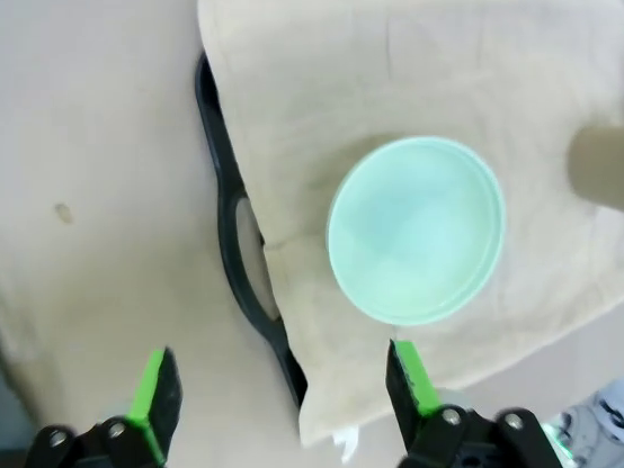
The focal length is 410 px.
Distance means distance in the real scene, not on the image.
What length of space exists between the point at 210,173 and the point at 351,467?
0.290 meters

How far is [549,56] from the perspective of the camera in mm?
272

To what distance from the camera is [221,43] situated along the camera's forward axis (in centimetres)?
21.3

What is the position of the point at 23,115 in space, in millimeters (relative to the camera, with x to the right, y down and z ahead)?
(-197, -81, 221)

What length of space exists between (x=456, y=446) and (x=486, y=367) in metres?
0.266

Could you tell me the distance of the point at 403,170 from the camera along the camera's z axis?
0.233m

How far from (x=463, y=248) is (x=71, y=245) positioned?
263 mm

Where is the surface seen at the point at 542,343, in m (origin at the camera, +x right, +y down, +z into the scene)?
(0.209, 0.099, 0.321)

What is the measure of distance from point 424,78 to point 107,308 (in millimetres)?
274

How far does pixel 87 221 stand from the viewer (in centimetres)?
24.8

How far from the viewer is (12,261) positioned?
0.242m

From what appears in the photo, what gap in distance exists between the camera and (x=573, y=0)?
0.263 meters

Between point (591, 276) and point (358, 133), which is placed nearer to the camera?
point (358, 133)

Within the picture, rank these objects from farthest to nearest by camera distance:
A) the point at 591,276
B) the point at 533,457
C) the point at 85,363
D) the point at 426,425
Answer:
the point at 591,276 → the point at 85,363 → the point at 426,425 → the point at 533,457

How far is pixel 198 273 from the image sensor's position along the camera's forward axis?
0.271m

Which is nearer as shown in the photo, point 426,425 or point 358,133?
point 426,425

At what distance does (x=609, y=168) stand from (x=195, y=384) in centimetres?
35.7

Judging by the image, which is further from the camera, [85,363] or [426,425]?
[85,363]

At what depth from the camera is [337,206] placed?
222 millimetres

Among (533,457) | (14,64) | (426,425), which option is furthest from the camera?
(14,64)

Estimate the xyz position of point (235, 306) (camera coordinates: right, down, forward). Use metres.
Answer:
(-0.054, 0.051, 0.282)

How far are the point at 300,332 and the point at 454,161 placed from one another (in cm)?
15.2

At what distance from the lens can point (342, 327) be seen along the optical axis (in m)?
0.289
